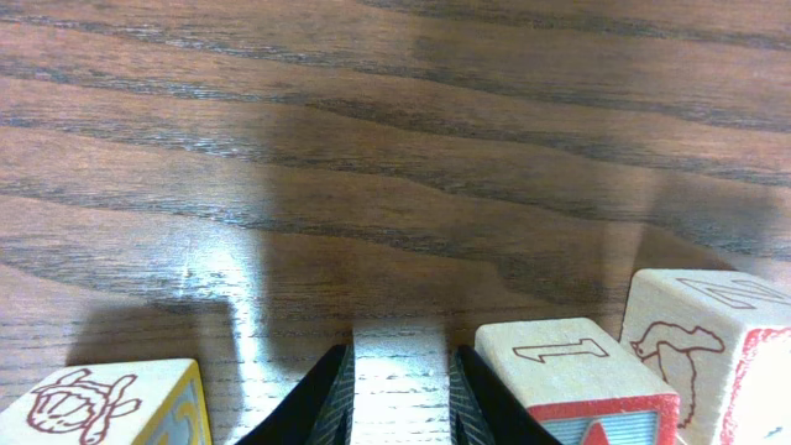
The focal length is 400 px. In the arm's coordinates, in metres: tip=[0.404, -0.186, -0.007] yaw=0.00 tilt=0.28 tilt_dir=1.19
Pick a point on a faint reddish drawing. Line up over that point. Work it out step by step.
Faint reddish drawing: pixel (78, 403)
Where the gripper would land: (393, 360)
Error right in the image ≈ -0.063 m
Error up in the image ≈ 0.001 m
Image right, in the arm's axes = (cos(yaw), sin(yaw)) = (cos(0.00), sin(0.00)) = (1.000, 0.000)
Image up, in the arm's axes = (-sin(yaw), cos(yaw)) = (0.000, 1.000)
Move = error right × image right + error up × image up = -0.063 × (1.000, 0.000) + 0.001 × (0.000, 1.000) = (-0.063, 0.001) m
New position = tip + move = (0.404, -0.186) + (-0.063, 0.001) = (0.341, -0.185) m
Length of the move = √((-0.063)² + 0.001²) = 0.063 m
Lined up already (within 0.02 m)? 0.063 ≥ 0.02, so no
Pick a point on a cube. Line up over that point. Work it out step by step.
Cube: pixel (707, 320)
Where the gripper would land: (393, 360)
Error right in the image ≈ 0.058 m
Error up in the image ≈ 0.019 m
Image right, in the arm's axes = (cos(yaw), sin(yaw)) = (cos(0.00), sin(0.00)) = (1.000, 0.000)
Image up, in the arm's axes = (-sin(yaw), cos(yaw)) = (0.000, 1.000)
Move = error right × image right + error up × image up = 0.058 × (1.000, 0.000) + 0.019 × (0.000, 1.000) = (0.058, 0.019) m
New position = tip + move = (0.404, -0.186) + (0.058, 0.019) = (0.462, -0.167) m
Length of the move = √(0.058² + 0.019²) = 0.061 m
Lined up already (within 0.02 m)? 0.061 ≥ 0.02, so no
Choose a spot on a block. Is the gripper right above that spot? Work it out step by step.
Block: pixel (132, 402)
Where the gripper would land: (393, 360)
Error right in the image ≈ -0.052 m
Error up in the image ≈ 0.002 m
Image right, in the arm's axes = (cos(yaw), sin(yaw)) = (cos(0.00), sin(0.00)) = (1.000, 0.000)
Image up, in the arm's axes = (-sin(yaw), cos(yaw)) = (0.000, 1.000)
Move = error right × image right + error up × image up = -0.052 × (1.000, 0.000) + 0.002 × (0.000, 1.000) = (-0.052, 0.002) m
New position = tip + move = (0.404, -0.186) + (-0.052, 0.002) = (0.352, -0.184) m
Length of the move = √((-0.052)² + 0.002²) = 0.052 m
Lined up (within 0.02 m)? 0.052 ≥ 0.02, so no
